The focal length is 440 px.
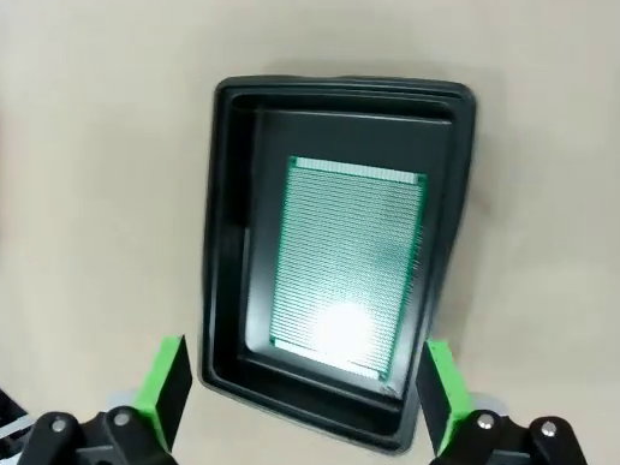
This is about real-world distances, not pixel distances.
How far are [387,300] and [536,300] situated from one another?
0.266 ft

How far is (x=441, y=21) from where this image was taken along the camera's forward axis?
19.8 cm

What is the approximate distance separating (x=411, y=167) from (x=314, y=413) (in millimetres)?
147

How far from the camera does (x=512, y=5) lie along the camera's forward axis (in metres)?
0.180

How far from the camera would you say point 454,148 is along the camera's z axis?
0.593ft

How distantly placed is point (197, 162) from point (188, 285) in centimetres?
8.7

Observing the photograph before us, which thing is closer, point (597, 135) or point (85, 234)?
point (597, 135)

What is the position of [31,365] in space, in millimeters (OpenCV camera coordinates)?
(-344, 167, 437)

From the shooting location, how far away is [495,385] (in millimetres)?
212

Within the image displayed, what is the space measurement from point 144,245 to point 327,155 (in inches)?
6.45

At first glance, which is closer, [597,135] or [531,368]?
[597,135]

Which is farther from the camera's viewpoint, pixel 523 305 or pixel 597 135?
pixel 523 305

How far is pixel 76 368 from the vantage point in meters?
0.385

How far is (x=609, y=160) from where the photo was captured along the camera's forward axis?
172mm

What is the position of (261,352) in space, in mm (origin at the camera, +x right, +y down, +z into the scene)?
(-32, 79, 272)

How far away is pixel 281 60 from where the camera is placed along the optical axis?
242mm

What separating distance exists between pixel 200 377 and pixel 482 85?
23.7 centimetres

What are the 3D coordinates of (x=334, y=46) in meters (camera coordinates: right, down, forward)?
(0.014, -0.105, 0.226)

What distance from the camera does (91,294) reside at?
352 millimetres

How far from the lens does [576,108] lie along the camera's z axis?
176 mm

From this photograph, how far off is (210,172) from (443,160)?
0.125 meters

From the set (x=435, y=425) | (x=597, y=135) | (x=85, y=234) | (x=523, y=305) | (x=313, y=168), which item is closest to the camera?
(x=435, y=425)

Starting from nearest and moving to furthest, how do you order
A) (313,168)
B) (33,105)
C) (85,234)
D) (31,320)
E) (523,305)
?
1. (523,305)
2. (313,168)
3. (85,234)
4. (33,105)
5. (31,320)
